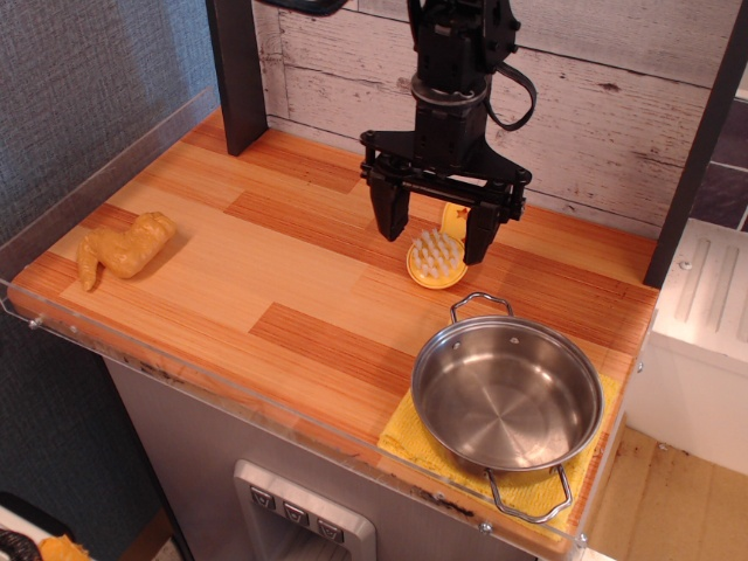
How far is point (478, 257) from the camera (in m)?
0.425
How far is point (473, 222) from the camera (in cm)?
40.8
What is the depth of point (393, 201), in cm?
43.0
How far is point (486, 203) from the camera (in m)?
0.397
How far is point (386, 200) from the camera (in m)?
0.426
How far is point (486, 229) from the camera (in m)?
0.407
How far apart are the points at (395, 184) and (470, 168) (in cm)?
4.8
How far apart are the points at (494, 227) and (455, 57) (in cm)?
10.1
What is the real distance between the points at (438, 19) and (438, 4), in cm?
2.6
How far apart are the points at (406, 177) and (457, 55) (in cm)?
9.0
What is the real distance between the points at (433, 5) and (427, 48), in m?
0.028
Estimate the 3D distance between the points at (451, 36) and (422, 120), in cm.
5.2
